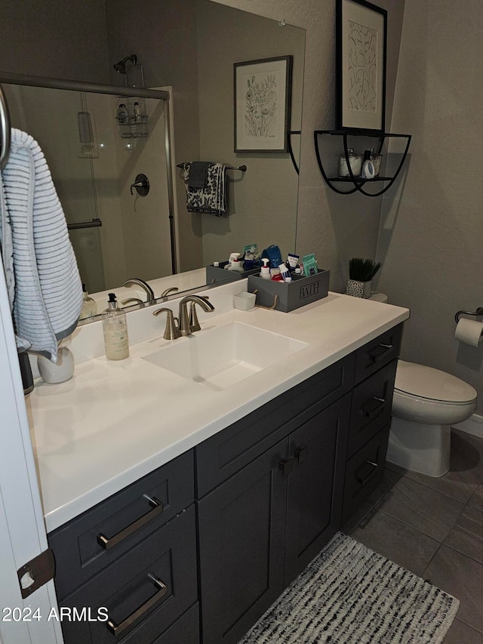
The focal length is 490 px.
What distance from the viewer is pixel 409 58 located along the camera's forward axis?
2439 millimetres

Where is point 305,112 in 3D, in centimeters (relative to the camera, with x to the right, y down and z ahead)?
(26, -85, 197)

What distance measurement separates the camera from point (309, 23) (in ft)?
6.11

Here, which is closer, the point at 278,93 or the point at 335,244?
the point at 278,93

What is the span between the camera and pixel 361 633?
5.11 ft

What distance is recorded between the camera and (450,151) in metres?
2.42

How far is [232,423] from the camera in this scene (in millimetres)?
1147

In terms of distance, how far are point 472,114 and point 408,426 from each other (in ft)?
4.99

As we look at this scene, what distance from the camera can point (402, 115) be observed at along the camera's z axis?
253 cm

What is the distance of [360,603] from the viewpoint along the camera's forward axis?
5.46 feet

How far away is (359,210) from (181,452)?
1888 mm

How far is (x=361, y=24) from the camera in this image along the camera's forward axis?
2.09m

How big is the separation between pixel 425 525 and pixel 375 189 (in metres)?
1.67

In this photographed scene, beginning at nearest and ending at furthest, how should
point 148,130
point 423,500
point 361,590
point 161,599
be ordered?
1. point 161,599
2. point 148,130
3. point 361,590
4. point 423,500

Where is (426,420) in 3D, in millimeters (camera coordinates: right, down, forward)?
(822, 440, 2162)

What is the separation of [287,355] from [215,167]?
2.27 feet

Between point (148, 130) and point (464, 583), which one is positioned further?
point (464, 583)

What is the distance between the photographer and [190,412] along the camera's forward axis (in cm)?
112

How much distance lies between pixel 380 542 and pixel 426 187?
1.75 m

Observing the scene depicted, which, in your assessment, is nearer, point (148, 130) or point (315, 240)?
point (148, 130)

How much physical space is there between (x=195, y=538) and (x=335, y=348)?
2.26 feet

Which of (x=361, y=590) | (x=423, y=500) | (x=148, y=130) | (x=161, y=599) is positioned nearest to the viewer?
(x=161, y=599)

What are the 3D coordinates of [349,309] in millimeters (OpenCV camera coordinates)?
(415, -47, 1875)
